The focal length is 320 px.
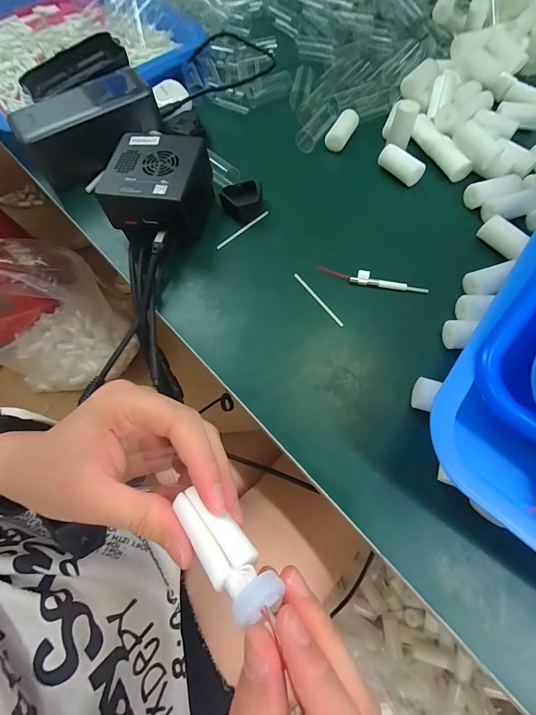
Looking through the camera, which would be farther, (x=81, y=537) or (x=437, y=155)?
(x=437, y=155)

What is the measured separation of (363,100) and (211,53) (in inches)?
8.38

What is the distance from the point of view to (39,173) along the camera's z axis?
1.023 ft

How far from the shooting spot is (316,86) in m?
0.350

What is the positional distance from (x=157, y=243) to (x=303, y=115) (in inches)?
9.51

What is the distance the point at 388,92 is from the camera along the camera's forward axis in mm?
342

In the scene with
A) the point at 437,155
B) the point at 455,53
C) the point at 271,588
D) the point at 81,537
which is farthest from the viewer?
the point at 455,53

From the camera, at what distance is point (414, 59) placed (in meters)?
0.351

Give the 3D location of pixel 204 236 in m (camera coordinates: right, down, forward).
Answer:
(-0.057, -0.109, 0.286)

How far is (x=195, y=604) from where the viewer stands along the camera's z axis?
304 millimetres

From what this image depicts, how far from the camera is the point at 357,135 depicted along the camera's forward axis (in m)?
0.334

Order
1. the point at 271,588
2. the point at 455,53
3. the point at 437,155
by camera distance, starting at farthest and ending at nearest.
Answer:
the point at 455,53 > the point at 437,155 > the point at 271,588

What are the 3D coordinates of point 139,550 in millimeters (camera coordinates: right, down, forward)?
(-123, 185, 304)

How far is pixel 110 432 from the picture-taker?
15.2cm

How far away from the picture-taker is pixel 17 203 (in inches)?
48.68

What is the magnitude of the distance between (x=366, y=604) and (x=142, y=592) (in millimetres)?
346

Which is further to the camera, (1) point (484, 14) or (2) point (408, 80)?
(1) point (484, 14)

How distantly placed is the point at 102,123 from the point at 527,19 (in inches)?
18.76

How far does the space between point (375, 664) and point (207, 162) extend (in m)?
0.651

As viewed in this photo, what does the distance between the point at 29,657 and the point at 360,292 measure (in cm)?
36.3

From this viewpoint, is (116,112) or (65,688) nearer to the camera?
(65,688)

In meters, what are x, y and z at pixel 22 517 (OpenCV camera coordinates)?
(-0.231, 0.151, 0.299)

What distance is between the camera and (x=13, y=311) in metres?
0.863
